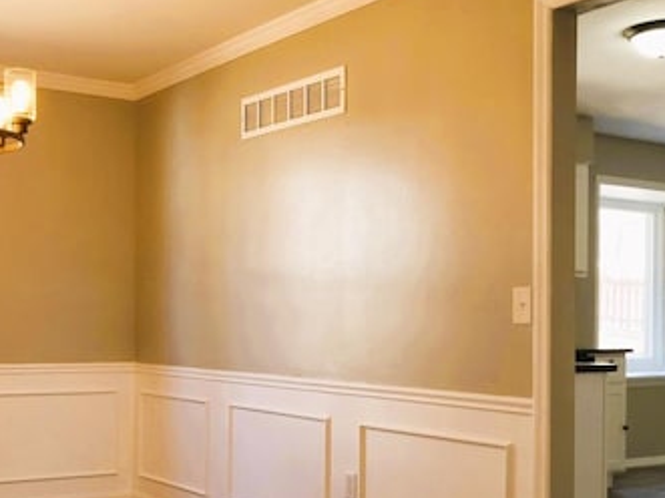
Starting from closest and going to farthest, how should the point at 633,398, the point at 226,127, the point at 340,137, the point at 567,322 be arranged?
1. the point at 567,322
2. the point at 340,137
3. the point at 226,127
4. the point at 633,398

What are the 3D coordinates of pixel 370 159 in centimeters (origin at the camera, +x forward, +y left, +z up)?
(426, -16, 39)

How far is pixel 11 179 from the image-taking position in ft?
18.5

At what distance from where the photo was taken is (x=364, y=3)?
4350 mm

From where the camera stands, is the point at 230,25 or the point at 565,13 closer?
the point at 565,13

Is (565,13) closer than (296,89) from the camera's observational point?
Yes

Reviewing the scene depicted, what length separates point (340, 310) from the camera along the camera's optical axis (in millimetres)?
4388

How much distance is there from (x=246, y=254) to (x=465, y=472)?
184 centimetres

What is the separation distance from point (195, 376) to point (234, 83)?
1647mm

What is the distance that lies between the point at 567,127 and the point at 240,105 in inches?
81.6

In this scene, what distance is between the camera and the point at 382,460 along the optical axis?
13.4 ft

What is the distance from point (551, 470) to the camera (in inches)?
134

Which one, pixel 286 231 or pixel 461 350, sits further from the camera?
pixel 286 231

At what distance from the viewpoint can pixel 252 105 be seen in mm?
5026

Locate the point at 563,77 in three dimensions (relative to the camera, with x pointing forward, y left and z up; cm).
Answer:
(356, -81, 60)

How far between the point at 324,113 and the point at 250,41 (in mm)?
766

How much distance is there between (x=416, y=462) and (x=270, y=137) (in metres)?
1.85

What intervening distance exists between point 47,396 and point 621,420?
4164 millimetres

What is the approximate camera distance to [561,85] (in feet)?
11.6

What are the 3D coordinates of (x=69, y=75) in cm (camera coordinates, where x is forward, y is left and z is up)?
(579, 160, 105)

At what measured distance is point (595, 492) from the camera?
3.97 metres

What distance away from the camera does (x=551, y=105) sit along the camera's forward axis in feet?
11.5

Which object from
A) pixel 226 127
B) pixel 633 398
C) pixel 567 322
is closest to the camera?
pixel 567 322
